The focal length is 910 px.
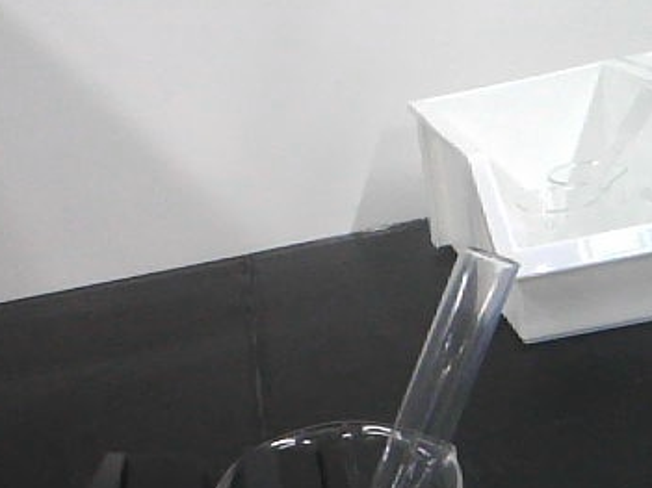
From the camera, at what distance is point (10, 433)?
555 mm

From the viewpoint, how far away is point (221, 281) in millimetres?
742

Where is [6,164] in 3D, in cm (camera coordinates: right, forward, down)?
(-27.1, 76.5, -6.8)

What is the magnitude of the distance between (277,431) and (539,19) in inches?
17.12

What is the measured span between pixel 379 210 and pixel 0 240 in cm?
33.2

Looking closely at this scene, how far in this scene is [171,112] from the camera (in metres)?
0.77

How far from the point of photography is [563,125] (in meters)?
0.73

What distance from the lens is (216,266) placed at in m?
0.78

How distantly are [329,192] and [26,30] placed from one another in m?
0.28

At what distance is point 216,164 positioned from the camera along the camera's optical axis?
2.570ft

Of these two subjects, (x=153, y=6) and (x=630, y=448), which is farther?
(x=153, y=6)

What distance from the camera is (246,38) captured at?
755 millimetres

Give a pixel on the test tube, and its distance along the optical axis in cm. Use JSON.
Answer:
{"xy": [456, 342], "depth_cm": 29.6}

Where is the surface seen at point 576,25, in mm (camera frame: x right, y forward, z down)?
(199, 780, -175)

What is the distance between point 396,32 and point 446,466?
0.54 m

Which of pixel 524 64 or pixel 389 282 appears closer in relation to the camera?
pixel 389 282

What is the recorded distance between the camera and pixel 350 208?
0.81 metres
